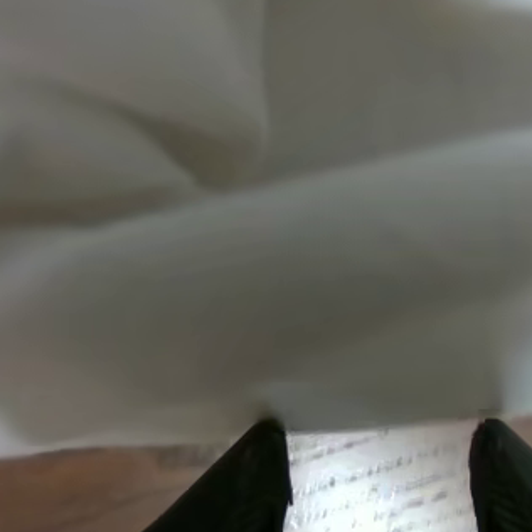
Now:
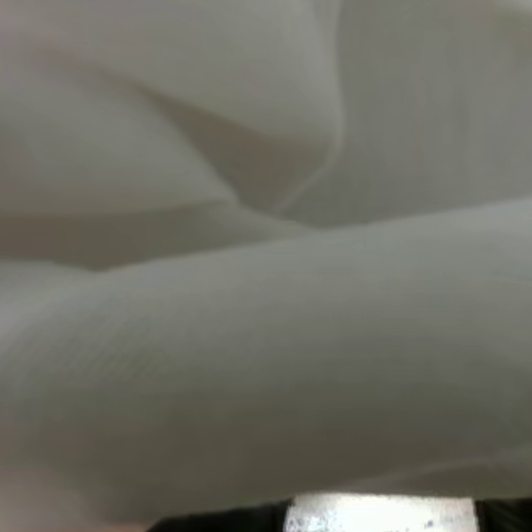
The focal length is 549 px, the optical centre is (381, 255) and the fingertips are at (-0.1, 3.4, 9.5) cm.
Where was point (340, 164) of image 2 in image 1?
[267, 149]
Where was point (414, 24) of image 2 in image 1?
[336, 19]
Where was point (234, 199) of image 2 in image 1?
[190, 180]
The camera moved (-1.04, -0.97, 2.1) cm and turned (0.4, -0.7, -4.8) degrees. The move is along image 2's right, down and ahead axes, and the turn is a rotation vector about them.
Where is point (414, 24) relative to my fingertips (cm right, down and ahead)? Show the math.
In image 1: (336, 19)
Lens distortion: small
With the camera's turn undone = (336, 19) rotated by (-0.4, 0.7, 4.8) degrees = (363, 21)
Shift in x = 363 - 414 = -51 px
Pixels from centre = 363 - 381 = -18 px
Depth = (focal length * move right - pixels from centre * move ahead) / shift = (549 * (-1.04) - (-18) * 2.1) / (-51) = (-570.96 - (-37.8)) / (-51) = -533.16 / (-51) = 10.5 cm
Right of the camera = (x - centre x) * depth / focal length = (414 - 381) * 10.5 / 549 = 0.6 cm
Down from the camera = (y - centre y) * depth / focal length = (24 - 255) * 10.5 / 549 = -4.4 cm
Offset = (right, down, depth) - fingertips = (0.6, -4.4, 10.5) - (-0.1, 3.4, 9.5) = (0.7, -7.8, 1.0) cm
Between the fingers? no
